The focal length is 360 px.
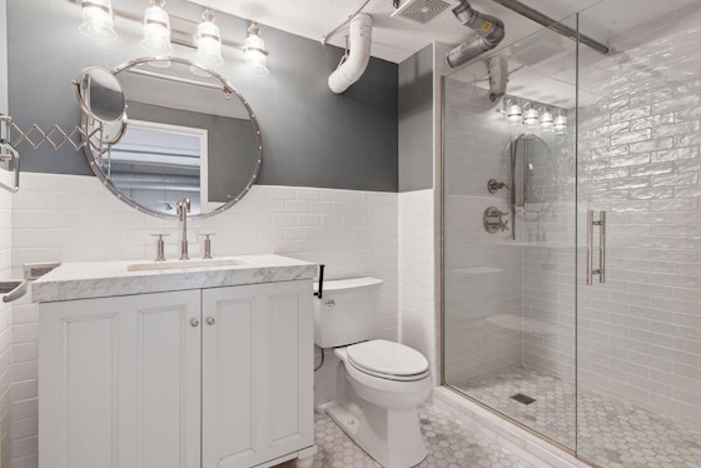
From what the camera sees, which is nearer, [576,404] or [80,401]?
[80,401]

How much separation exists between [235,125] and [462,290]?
5.71 feet

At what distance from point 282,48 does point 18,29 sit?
1196 millimetres

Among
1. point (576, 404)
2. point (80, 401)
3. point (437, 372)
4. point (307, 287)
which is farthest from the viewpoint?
point (437, 372)

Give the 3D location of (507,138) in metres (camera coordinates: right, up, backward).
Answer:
(1.05, 0.64, -2.41)

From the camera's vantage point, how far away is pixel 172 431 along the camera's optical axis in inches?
51.7

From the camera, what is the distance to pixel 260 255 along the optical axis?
201 centimetres

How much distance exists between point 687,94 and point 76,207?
3008 mm

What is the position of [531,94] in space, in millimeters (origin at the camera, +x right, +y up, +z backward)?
(1158, 894, -2313)

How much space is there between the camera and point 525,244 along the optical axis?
2454 mm

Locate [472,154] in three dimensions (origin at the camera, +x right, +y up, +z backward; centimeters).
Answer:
(81, 53, -241)

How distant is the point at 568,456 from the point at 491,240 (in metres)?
1.26

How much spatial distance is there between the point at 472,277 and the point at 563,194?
0.76 meters

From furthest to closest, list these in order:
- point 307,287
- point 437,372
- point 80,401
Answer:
point 437,372
point 307,287
point 80,401

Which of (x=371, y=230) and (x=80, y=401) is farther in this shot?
(x=371, y=230)

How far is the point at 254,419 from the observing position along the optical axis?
1.46m

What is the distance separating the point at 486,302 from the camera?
245 centimetres

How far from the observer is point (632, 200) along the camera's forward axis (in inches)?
80.9

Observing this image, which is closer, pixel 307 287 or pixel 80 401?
pixel 80 401

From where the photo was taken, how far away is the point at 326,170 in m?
2.29

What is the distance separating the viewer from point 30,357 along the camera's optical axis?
1.51 m

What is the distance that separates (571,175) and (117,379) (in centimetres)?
253

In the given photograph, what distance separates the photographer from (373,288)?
7.03ft
